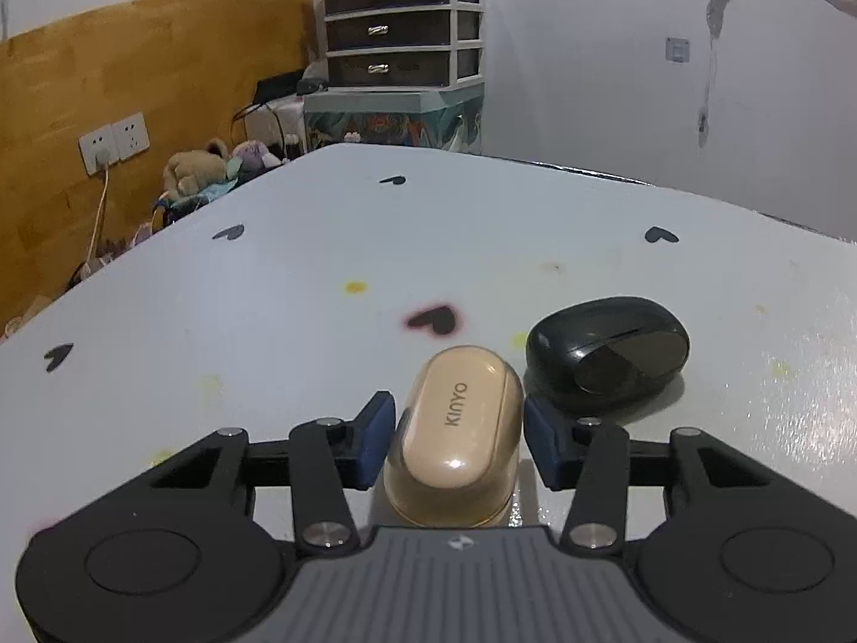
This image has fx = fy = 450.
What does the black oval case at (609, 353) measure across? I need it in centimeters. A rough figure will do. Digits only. 5
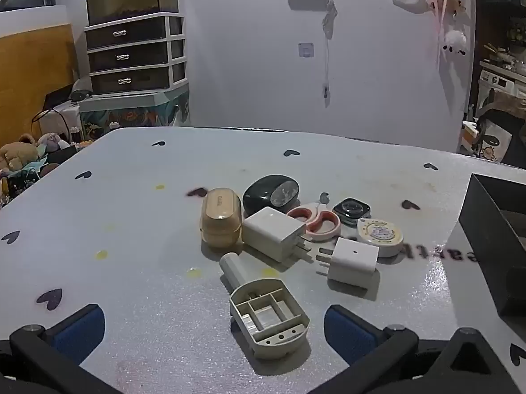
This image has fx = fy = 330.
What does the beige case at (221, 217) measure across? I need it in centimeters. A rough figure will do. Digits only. 4
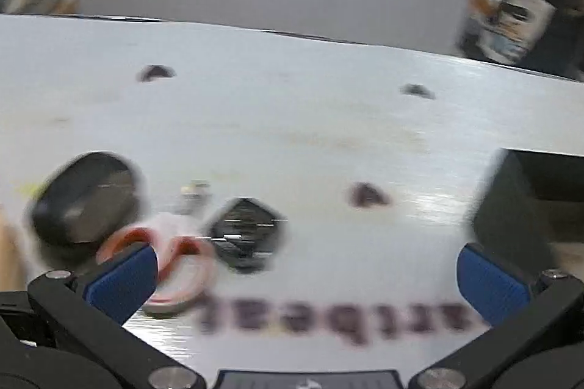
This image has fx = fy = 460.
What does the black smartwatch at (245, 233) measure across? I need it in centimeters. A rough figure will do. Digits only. 4
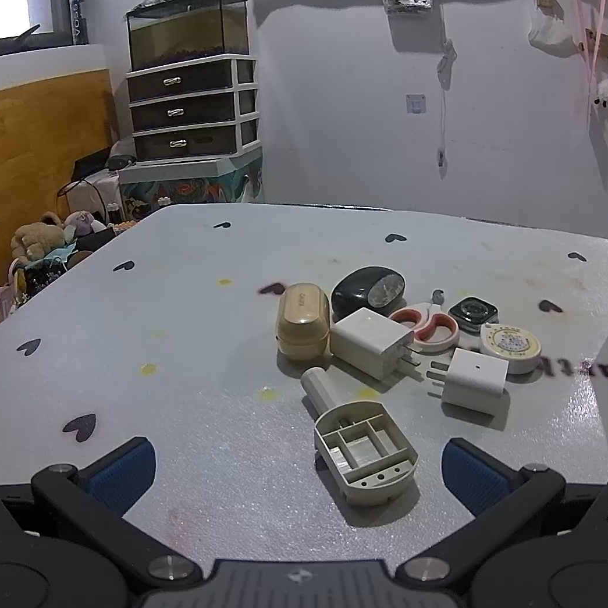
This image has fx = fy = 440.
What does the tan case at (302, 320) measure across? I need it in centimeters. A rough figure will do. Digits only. 4
